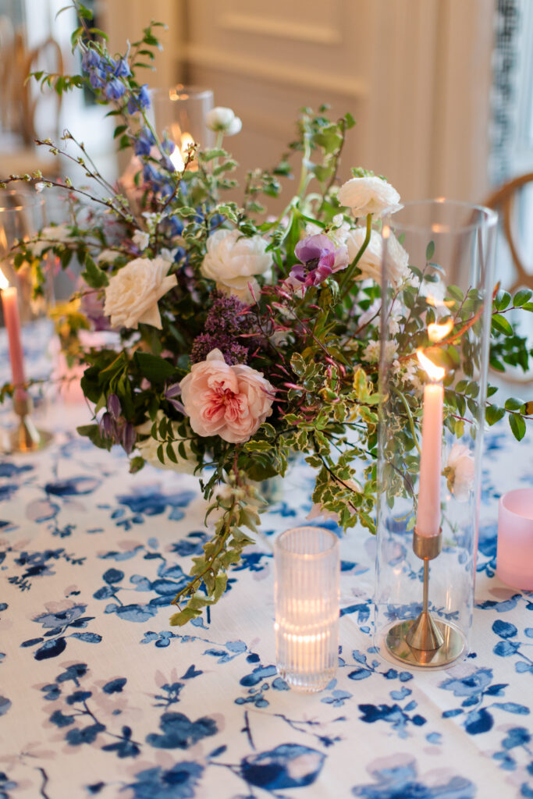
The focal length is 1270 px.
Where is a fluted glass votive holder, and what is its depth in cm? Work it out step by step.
Location: (306, 606)
Edges: (306, 528), (307, 691)
Size in pixels = sqrt((307 - 306)**2 + (691 - 528)**2) = 163 px
Actual size ~ 13.7 cm
Distance = focal length * actual size / size in pixels = 1270 * 13.7 / 163 = 106.7 cm
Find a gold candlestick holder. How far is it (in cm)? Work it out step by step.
Location: (425, 628)
Edges: (425, 666), (427, 537)
Size in pixels = sqrt((427 - 425)**2 + (666 - 537)**2) = 129 px
Actual size ~ 11.4 cm
Distance = focal length * actual size / size in pixels = 1270 * 11.4 / 129 = 112.2 cm
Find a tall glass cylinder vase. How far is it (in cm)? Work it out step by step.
Location: (432, 427)
Edges: (423, 666), (442, 200)
Size in pixels = sqrt((442 - 423)**2 + (666 - 200)**2) = 466 px
Actual size ~ 39.1 cm
Distance = focal length * actual size / size in pixels = 1270 * 39.1 / 466 = 106.6 cm
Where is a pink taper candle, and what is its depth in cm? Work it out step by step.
Location: (431, 457)
Edges: (426, 537), (434, 364)
Size in pixels = sqrt((434 - 426)**2 + (537 - 364)**2) = 173 px
Actual size ~ 14.2 cm
Distance = focal length * actual size / size in pixels = 1270 * 14.2 / 173 = 104.2 cm
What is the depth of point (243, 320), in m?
1.21
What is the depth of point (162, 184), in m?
1.35
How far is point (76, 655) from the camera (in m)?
1.14
